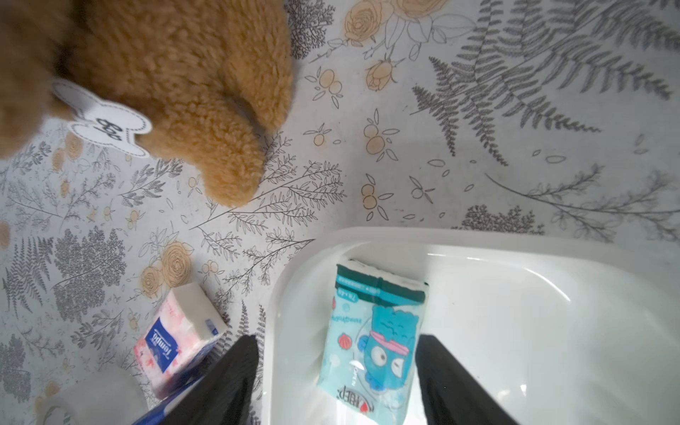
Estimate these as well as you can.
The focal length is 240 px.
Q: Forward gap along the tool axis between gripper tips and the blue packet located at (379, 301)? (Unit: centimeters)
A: approx. 3.0 cm
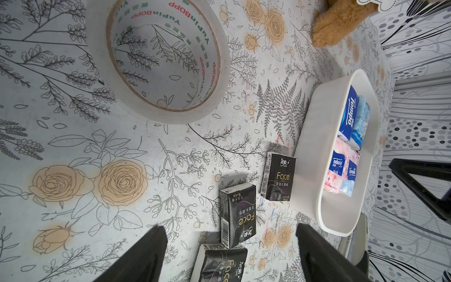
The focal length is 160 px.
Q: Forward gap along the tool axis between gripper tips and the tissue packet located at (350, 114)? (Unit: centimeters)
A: approx. 17.5 cm
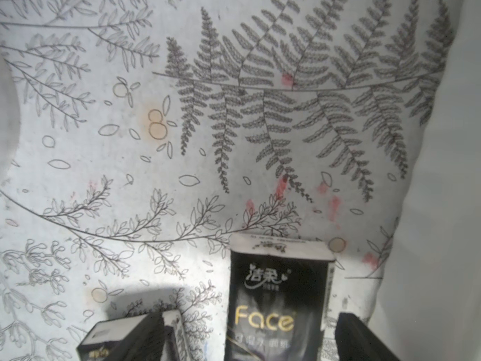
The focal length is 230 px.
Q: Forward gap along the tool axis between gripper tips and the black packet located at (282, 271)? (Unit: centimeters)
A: approx. 1.4 cm
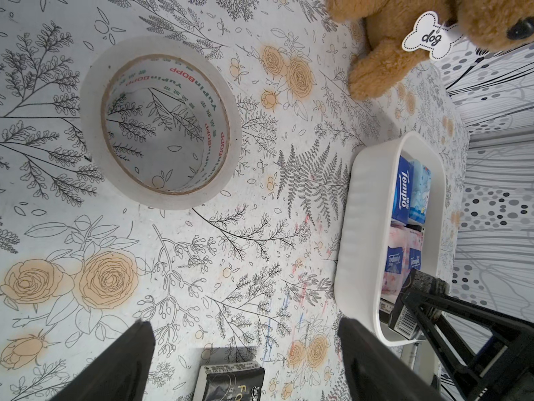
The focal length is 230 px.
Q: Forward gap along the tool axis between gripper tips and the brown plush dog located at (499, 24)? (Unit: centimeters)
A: approx. 17.1 cm
